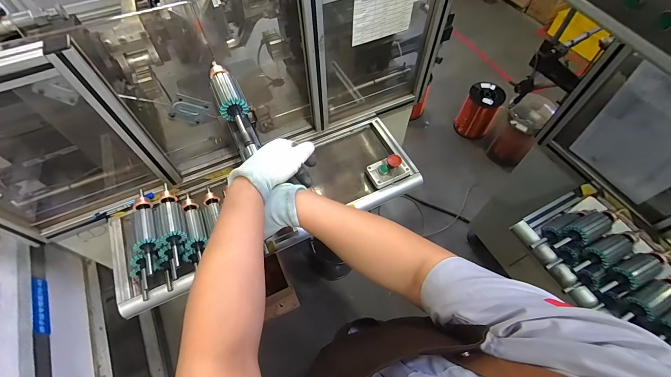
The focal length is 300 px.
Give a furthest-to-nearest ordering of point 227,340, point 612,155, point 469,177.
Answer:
point 469,177
point 612,155
point 227,340

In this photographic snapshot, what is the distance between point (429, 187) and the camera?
6.177ft

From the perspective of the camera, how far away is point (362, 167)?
0.871 metres

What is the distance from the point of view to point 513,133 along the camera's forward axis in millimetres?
1877

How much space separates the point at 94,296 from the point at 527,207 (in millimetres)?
1615

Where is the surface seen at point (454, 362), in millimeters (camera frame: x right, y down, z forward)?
(117, 171, 295)

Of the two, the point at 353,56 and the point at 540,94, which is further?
the point at 540,94

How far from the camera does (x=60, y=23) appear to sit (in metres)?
0.630

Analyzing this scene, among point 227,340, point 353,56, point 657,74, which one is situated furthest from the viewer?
point 353,56

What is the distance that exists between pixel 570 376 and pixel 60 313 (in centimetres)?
126.0

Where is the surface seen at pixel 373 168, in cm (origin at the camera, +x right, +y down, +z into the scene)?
(10.5, -5.5, 82.9)

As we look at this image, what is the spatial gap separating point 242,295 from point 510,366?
0.267m

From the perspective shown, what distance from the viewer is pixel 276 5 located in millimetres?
763

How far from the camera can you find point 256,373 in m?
0.313

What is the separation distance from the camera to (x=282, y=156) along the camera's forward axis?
17.30 inches

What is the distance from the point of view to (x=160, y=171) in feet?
2.482

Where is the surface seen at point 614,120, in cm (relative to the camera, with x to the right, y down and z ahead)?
(69.5, -17.0, 74.7)

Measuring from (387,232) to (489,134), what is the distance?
194.3 centimetres

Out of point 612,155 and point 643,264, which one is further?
point 612,155

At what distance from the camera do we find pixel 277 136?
0.920 m

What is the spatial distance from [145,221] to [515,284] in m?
0.695

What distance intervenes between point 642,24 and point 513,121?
4.670 ft
